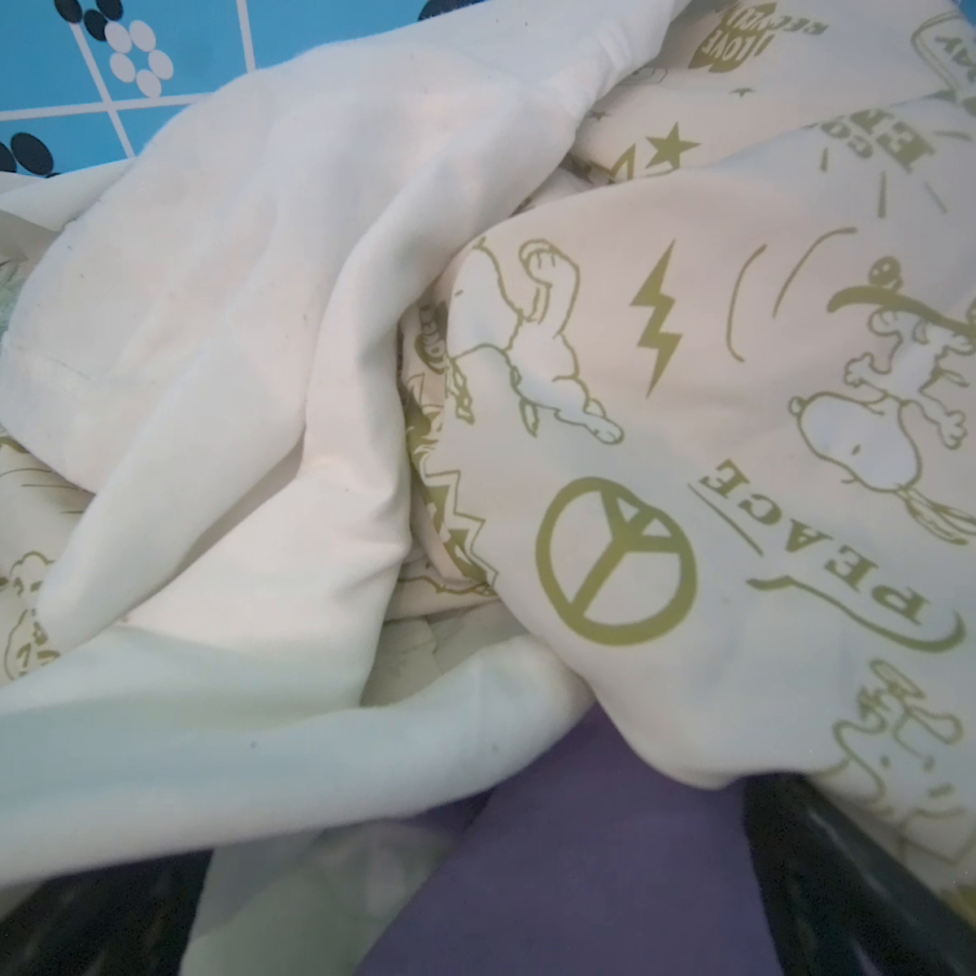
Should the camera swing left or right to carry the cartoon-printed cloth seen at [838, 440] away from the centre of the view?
left
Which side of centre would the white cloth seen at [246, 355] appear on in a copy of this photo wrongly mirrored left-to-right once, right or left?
right
